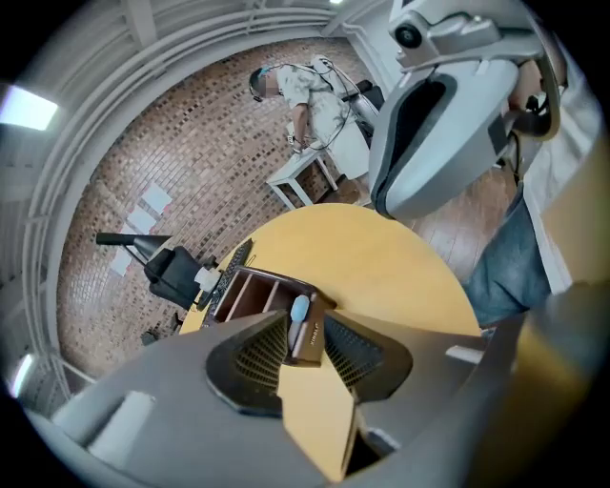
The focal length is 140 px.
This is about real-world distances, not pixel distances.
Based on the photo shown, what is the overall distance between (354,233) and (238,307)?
0.260 metres

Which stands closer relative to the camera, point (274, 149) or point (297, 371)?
point (297, 371)

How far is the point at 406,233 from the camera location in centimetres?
22.3

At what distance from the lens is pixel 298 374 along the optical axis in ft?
0.578

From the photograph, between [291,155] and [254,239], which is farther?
[291,155]

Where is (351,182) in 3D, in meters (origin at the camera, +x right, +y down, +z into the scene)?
(0.691, -0.881, 1.996)

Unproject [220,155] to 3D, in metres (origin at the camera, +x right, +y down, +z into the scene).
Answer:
(-0.909, -0.930, 1.291)

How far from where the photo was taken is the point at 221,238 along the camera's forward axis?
5.052ft

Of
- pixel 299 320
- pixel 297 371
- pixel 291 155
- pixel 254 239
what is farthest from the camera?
pixel 291 155

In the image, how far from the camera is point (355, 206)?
357mm

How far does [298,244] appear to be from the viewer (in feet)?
1.319

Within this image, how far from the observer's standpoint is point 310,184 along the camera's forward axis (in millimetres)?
1954

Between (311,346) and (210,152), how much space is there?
182.8 cm

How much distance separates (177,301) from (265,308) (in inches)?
57.43

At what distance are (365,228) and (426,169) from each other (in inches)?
10.12

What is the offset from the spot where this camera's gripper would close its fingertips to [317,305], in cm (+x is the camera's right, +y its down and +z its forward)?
(1.1, 3.8, 8.4)

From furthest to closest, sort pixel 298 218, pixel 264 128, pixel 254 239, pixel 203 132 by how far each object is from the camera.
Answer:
pixel 264 128 > pixel 203 132 > pixel 254 239 > pixel 298 218

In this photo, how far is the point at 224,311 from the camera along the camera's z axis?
0.699ft

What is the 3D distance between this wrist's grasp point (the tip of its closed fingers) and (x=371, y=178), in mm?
103

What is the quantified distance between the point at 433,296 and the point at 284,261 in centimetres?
33.3

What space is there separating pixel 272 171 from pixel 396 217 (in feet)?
6.039

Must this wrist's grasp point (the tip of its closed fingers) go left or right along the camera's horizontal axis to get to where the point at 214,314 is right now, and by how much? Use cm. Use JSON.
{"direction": "left", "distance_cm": 16.1}

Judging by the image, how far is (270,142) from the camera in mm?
1518

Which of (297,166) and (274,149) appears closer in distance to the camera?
(297,166)

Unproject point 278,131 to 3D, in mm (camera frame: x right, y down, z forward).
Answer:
(-323, -1383, 1522)

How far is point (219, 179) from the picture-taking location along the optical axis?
4.472ft

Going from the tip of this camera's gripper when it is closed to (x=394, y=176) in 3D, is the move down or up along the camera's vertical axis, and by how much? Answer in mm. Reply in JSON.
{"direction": "up", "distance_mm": 85}
